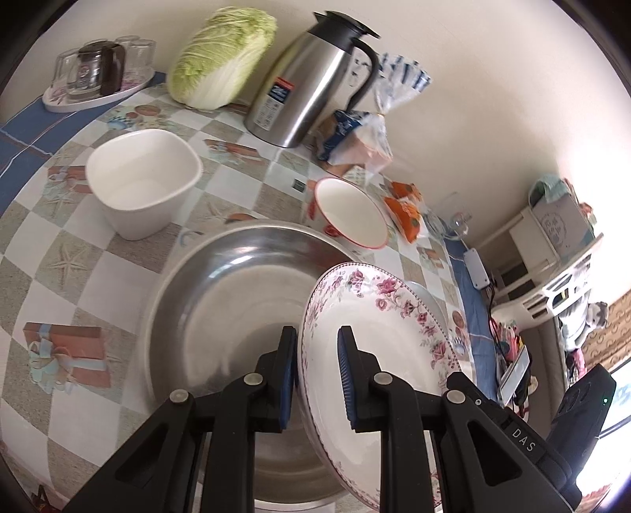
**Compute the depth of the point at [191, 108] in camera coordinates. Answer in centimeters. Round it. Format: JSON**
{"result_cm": 32}

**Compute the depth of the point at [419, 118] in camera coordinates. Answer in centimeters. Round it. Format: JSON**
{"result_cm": 45}

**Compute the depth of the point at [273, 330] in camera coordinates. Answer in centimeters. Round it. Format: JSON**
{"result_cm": 20}

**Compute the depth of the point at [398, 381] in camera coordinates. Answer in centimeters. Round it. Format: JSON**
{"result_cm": 7}

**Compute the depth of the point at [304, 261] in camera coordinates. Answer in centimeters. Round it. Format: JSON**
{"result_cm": 23}

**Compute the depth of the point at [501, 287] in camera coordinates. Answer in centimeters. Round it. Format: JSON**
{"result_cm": 81}

